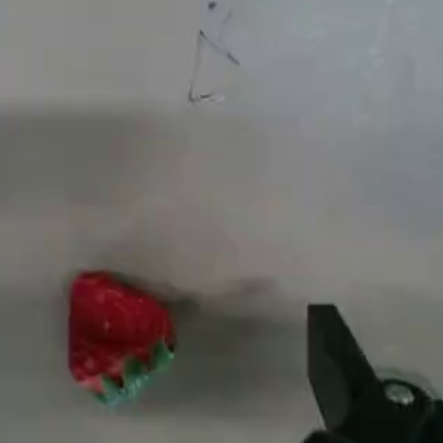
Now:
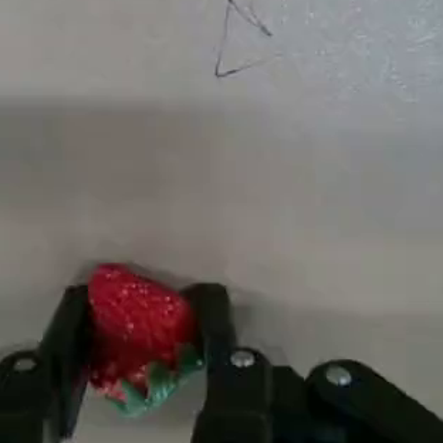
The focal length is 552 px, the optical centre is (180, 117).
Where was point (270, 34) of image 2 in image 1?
[238, 62]
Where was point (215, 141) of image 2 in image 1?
[191, 162]
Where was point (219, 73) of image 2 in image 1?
[192, 97]
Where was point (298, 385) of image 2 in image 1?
on the gripper
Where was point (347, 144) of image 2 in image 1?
[316, 160]
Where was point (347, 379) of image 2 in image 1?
on the gripper
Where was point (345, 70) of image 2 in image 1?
[312, 90]
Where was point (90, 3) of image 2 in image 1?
[69, 37]
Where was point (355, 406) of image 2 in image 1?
on the gripper
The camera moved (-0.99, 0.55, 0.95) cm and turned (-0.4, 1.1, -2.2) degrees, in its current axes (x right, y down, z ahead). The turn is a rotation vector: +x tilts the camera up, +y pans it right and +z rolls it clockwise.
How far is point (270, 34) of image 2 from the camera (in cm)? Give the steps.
Same point in image 1: (238, 62)
Lens distortion: small
With the camera's turn undone = (238, 62) rotated by (0.4, -1.1, 2.2) degrees = (229, 60)
Parallax in x = 229 - 270 = -41 px
Pixels from centre = 229 - 180 = 49 px
Depth = (focal length * move right - pixels from centre * move ahead) / parallax = (552 * (-0.99) - 49 * 0.95) / (-41) = (-546.48 - 46.55) / (-41) = -593.03 / (-41) = 14.5 cm
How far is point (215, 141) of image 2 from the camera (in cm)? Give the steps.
Same point in image 1: (191, 162)
Lens distortion: small
With the camera's turn undone = (191, 162) rotated by (0.4, -1.1, 2.2) degrees = (179, 158)
Parallax in x = 179 - 215 = -36 px
Pixels from centre = 179 - 180 = -1 px
Depth = (focal length * move right - pixels from centre * move ahead) / parallax = (552 * (-0.99) - (-1) * 0.95) / (-36) = (-546.48 - (-0.95)) / (-36) = -545.53 / (-36) = 15.2 cm
